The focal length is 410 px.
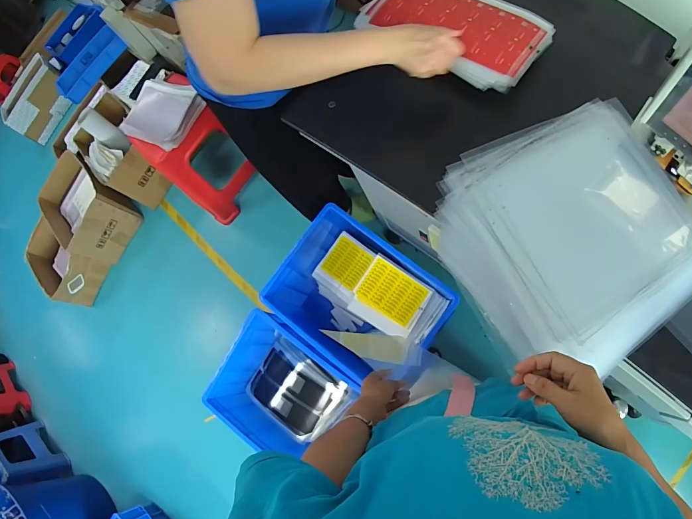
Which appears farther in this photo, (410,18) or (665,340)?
(410,18)

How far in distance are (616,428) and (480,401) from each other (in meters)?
0.188

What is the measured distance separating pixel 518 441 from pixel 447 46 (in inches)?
20.78

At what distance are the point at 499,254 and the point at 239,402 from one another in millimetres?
1090

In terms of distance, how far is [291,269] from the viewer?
1.280m

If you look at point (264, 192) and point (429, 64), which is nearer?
point (429, 64)

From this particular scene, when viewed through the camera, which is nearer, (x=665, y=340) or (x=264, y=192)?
(x=665, y=340)

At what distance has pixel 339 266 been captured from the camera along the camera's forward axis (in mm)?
1336

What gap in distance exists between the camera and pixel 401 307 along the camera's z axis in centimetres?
118.4

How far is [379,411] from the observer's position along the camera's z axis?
2.011 ft

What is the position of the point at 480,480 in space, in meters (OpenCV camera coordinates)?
(0.092, 0.159, 0.253)

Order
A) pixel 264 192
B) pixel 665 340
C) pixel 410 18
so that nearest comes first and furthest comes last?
pixel 665 340, pixel 410 18, pixel 264 192

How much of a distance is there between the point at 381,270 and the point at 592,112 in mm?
799

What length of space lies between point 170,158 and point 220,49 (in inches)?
34.69

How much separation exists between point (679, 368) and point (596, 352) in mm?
203

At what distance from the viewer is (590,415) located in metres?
0.329

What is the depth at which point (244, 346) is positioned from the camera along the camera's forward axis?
1244 mm

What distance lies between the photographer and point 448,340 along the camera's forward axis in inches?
56.01

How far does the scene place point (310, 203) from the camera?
1222 millimetres

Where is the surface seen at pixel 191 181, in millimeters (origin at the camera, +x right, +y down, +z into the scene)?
(-559, -284, 1379)

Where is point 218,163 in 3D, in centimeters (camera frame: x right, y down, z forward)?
(-56.9, -42.2, 170.1)

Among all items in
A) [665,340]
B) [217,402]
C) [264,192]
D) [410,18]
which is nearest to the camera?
[665,340]

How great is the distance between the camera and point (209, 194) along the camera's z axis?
4.789ft
